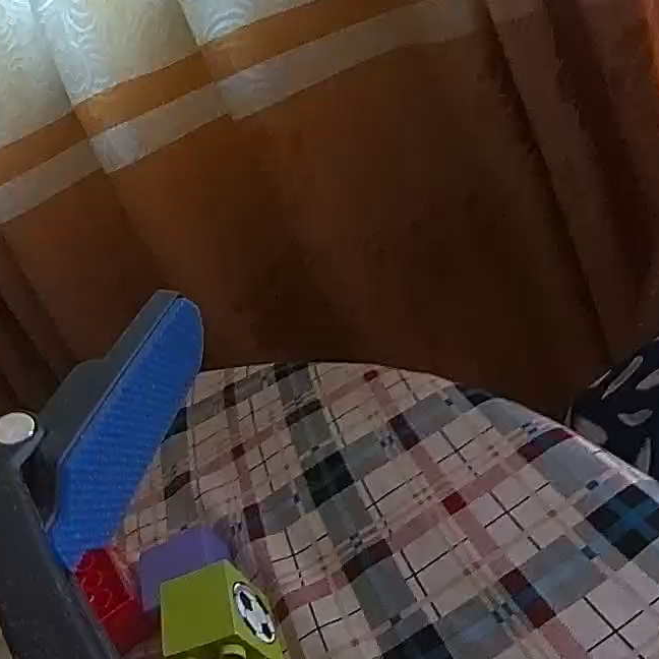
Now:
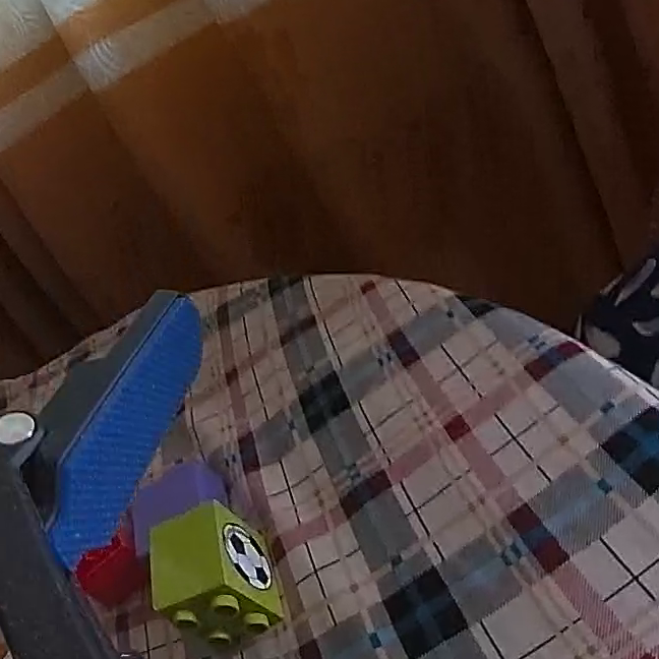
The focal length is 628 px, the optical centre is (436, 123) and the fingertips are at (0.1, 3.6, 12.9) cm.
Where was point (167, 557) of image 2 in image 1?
[176, 610]
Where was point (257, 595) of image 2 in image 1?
[263, 647]
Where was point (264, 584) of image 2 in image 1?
[268, 638]
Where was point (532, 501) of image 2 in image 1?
[522, 567]
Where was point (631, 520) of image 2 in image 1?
[612, 582]
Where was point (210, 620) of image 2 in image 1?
out of view
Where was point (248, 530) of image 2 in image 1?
[255, 590]
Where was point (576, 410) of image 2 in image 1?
[564, 487]
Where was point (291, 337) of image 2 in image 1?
[296, 418]
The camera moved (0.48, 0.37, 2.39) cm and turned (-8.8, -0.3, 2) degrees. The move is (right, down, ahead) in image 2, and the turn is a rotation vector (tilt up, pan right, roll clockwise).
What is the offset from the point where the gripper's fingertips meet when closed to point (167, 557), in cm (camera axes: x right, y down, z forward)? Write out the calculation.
Match in image 1: (176, 610)
Lens distortion: too large to triangulate
Depth by eye ≈ 15.5 cm
Right of the camera ≈ -8.8 cm
Down from the camera ≈ 14.2 cm
From the fingertips = (right, down, depth) - fingertips = (-8.8, 14.2, 15.5) - (0.1, 3.6, 12.9) = (-8.9, 10.6, 2.6) cm
Would the fingertips close on that exact spot? no
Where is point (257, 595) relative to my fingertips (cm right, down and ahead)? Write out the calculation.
Match in image 1: (263, 647)
Lens distortion: too large to triangulate
Depth by eye ≈ 15.0 cm
Right of the camera ≈ -5.6 cm
Down from the camera ≈ 14.8 cm
From the fingertips = (right, down, depth) - fingertips = (-5.6, 14.8, 15.0) - (0.1, 3.6, 12.9) = (-5.7, 11.2, 2.1) cm
Would the fingertips close on that exact spot? no
